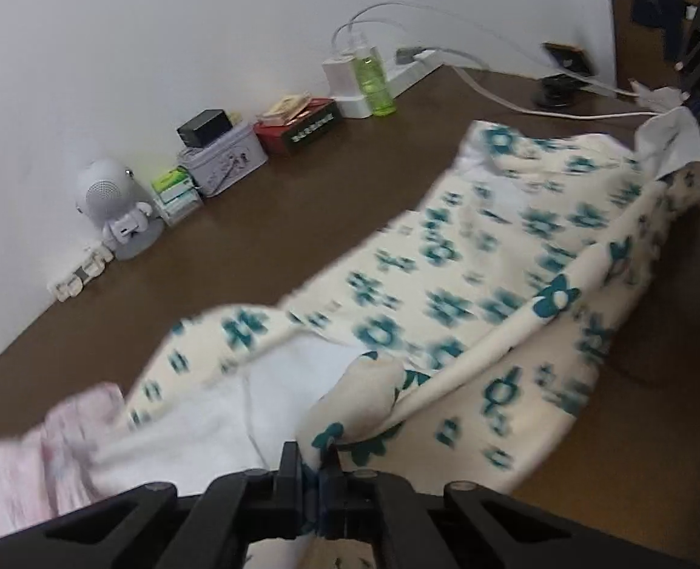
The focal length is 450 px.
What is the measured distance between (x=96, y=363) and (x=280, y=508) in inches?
15.92

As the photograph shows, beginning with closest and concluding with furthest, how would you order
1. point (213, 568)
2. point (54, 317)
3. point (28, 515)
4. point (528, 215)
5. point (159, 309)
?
point (213, 568) → point (28, 515) → point (528, 215) → point (159, 309) → point (54, 317)

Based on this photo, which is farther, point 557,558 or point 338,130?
point 338,130

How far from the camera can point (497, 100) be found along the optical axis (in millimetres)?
543

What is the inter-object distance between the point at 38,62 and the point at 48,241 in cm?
25.4

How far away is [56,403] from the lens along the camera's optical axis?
1.272 ft

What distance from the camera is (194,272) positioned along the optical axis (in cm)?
46.6

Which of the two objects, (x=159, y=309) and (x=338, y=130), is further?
(x=338, y=130)

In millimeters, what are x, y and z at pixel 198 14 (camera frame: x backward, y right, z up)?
(-529, -198, 385)

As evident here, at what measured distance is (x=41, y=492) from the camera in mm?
214

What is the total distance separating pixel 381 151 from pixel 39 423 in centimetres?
48.6

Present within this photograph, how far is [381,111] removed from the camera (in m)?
0.599

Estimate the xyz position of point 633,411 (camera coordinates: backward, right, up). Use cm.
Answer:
(-21.7, 16.5, -6.7)

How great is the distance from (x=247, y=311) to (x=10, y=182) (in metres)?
0.432

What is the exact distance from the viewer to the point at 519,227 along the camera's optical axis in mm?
328

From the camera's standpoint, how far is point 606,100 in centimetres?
48.6

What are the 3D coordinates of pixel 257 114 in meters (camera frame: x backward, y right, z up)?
(-0.641, -0.133, 0.258)

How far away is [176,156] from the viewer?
0.598 meters

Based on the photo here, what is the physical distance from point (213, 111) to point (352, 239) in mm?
309

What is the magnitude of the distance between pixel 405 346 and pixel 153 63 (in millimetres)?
511

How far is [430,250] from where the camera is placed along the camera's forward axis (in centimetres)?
35.5

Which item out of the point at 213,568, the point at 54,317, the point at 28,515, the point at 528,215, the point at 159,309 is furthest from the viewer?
the point at 54,317

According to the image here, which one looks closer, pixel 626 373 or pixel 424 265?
pixel 626 373
